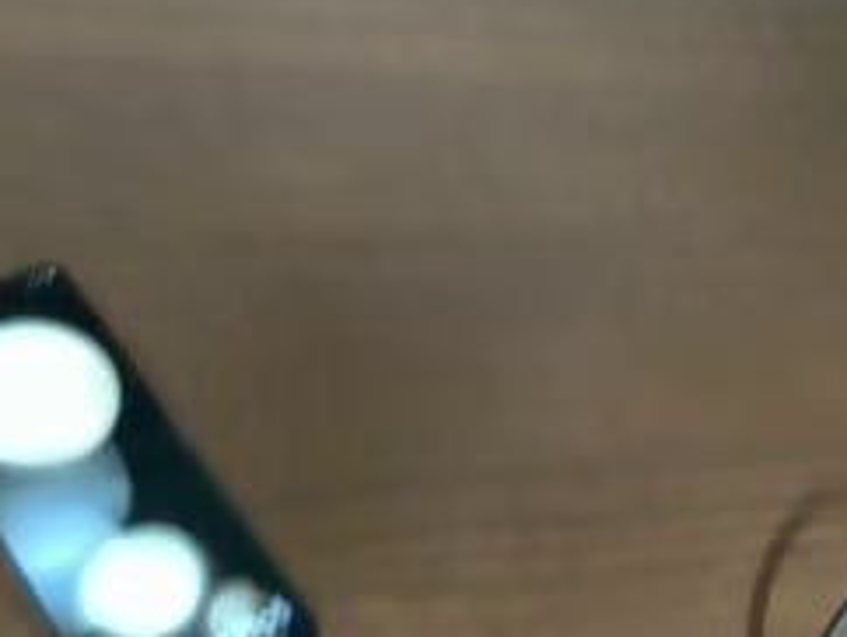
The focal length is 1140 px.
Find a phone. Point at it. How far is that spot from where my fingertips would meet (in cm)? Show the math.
Where the fingertips would meet: at (354, 566), depth ≈ 9.5 cm
Phone: at (173, 614), depth ≈ 33.6 cm
Ahead = object depth - fingertip depth = 33.6 - 9.5 = 24.1 cm
Right of the fingertips ≈ -5.6 cm
Down from the fingertips ≈ 10.0 cm
Total distance = √(ahead² + right² + down²) = √(24.1² + (-5.6)² + 10.0²) = 26.7 cm
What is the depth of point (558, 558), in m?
0.40
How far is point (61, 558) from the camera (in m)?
0.34
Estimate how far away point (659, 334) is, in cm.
49.9
